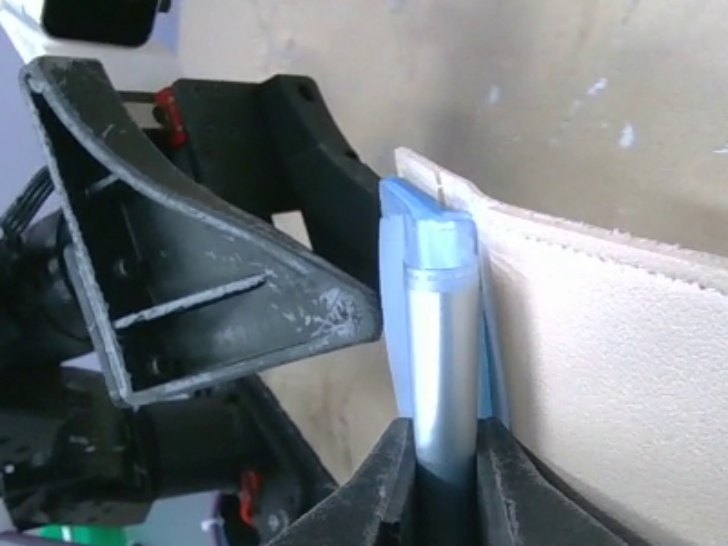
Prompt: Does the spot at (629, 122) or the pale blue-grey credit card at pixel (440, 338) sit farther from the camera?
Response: the spot at (629, 122)

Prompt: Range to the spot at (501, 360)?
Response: 0.140 metres

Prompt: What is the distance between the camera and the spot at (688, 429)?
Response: 0.103 metres

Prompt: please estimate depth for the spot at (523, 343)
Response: 0.133 metres

